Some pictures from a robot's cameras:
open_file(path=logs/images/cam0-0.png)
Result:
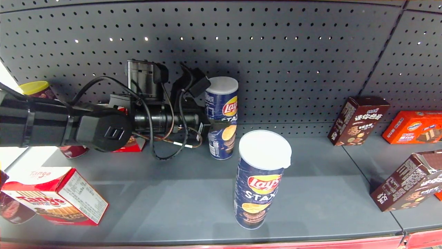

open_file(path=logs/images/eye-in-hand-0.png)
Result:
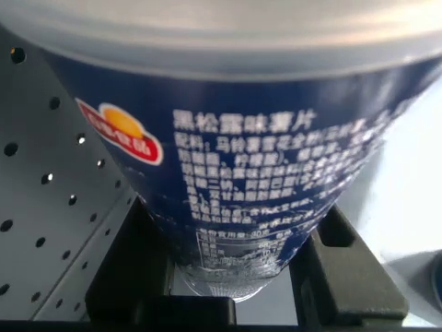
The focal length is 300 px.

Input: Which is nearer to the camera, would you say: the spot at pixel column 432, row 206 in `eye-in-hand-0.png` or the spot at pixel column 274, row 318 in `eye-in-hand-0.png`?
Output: spot at pixel column 274, row 318 in `eye-in-hand-0.png`
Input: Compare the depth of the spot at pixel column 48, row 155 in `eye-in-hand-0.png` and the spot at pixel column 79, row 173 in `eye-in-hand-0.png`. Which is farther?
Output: spot at pixel column 79, row 173 in `eye-in-hand-0.png`
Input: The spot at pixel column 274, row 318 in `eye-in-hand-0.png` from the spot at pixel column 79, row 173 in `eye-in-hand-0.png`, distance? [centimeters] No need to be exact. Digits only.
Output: 15
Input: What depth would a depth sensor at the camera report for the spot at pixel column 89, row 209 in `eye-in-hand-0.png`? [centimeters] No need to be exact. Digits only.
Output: 16
